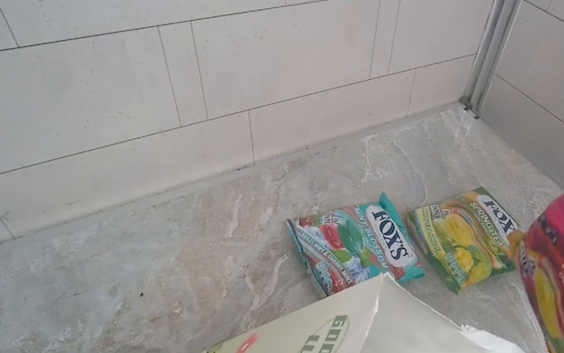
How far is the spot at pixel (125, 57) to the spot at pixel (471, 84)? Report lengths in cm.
Approx. 62 cm.
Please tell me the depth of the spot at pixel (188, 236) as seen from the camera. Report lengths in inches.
Approx. 22 in.
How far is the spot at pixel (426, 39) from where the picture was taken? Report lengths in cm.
Approx. 71 cm.
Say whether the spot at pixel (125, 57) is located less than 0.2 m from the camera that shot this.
No.
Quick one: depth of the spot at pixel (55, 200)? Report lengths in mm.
Approx. 583 mm.
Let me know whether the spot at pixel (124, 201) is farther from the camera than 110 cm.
No.
